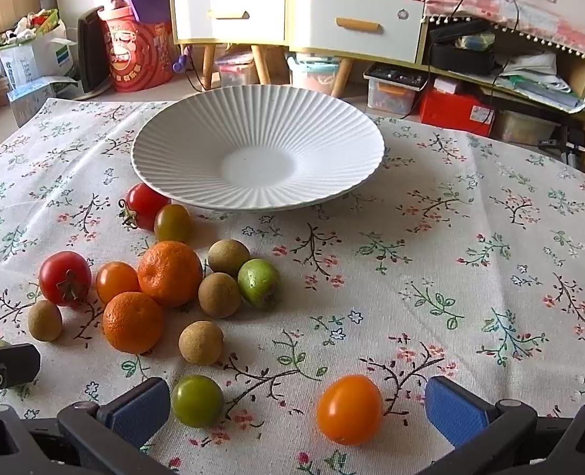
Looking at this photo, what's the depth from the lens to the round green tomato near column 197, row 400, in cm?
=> Around 17.4cm.
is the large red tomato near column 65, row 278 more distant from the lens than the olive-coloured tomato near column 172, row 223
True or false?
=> False.
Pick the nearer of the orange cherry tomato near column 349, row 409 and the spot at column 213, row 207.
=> The orange cherry tomato near column 349, row 409.
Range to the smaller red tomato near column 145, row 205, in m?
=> Around 0.274m.
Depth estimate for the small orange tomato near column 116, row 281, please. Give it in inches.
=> Around 8.9in.
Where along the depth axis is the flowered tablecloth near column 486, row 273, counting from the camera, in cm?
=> Around 25.5cm.
